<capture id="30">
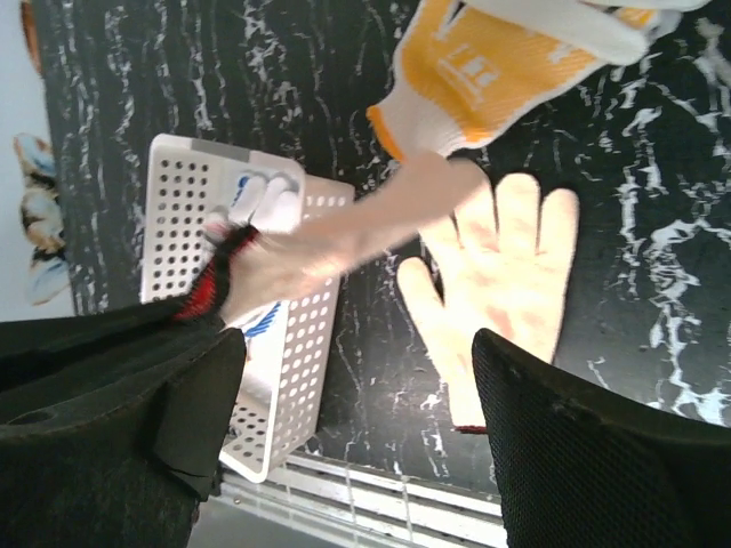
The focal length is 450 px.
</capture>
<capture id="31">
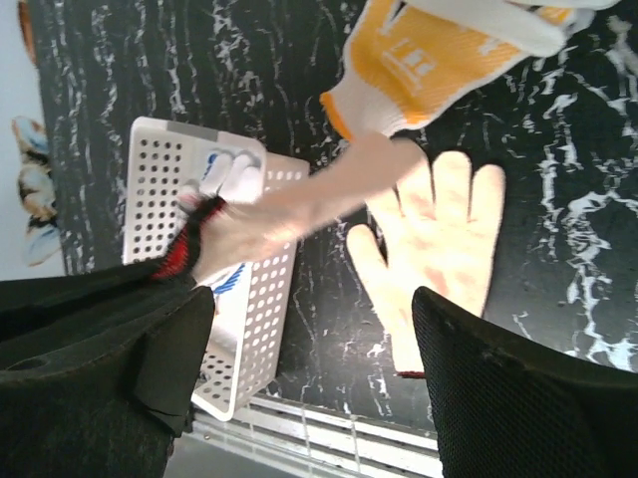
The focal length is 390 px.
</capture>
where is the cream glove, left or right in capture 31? Right.
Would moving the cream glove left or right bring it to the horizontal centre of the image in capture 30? Left.
